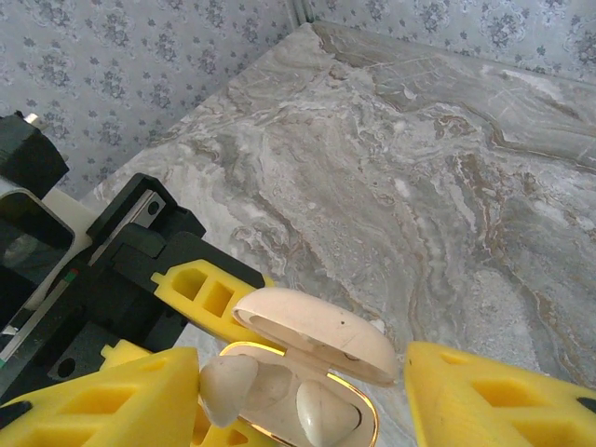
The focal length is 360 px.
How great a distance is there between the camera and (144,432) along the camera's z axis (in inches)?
2.49

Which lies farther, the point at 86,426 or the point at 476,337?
the point at 476,337

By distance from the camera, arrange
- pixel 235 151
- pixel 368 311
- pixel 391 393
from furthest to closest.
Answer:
pixel 235 151 → pixel 368 311 → pixel 391 393

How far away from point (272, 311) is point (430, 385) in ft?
0.145

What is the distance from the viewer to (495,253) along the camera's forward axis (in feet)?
1.210

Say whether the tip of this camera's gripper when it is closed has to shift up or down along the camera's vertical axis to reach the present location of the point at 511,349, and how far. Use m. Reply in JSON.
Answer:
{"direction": "down", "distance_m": 0.075}

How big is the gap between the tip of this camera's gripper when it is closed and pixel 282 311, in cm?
1.5

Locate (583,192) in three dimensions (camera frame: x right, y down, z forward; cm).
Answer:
(30.0, -3.3, 38.0)

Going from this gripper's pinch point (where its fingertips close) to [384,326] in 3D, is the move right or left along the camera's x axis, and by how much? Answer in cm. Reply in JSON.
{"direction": "right", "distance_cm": 8.3}

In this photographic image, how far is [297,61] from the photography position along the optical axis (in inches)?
26.76

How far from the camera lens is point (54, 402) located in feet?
0.212

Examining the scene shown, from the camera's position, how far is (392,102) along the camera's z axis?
542 millimetres

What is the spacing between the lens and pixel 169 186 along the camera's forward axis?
575 mm

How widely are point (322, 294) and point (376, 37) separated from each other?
501 millimetres

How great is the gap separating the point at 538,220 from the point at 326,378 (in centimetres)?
36.6

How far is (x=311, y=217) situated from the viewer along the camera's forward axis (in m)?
0.461

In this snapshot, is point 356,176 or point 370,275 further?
point 356,176

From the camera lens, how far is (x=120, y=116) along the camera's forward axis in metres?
0.658

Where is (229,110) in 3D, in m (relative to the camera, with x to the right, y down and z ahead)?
(-0.125, -0.203, 0.650)

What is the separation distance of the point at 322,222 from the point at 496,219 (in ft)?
0.638

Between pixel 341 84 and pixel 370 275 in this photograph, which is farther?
pixel 341 84

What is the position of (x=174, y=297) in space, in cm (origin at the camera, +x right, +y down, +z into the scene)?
(-4.7, 2.8, 13.8)

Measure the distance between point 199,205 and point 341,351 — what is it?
0.467 metres

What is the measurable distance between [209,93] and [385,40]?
361 millimetres

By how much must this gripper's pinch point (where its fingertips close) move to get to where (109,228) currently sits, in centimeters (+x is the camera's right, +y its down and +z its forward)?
(-8.2, -3.3, 6.2)

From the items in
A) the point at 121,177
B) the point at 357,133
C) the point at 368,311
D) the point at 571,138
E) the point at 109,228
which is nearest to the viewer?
the point at 109,228

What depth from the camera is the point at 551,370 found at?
299mm
